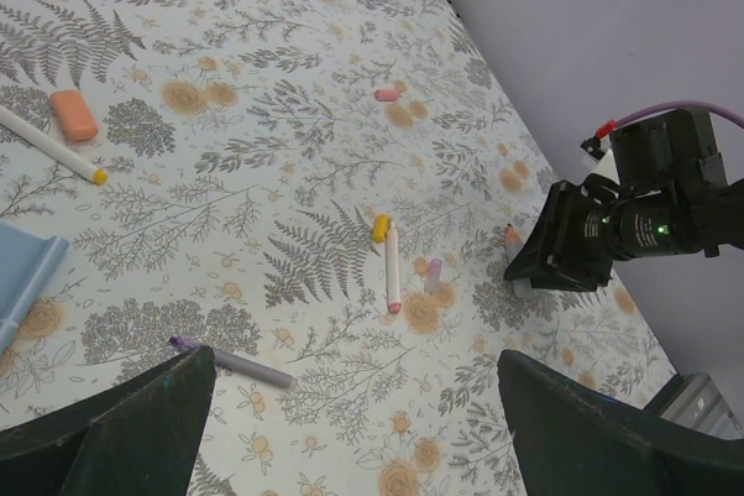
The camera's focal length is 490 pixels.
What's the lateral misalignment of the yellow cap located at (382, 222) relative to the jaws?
right by 23 millimeters
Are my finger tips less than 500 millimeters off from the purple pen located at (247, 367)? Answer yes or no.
yes
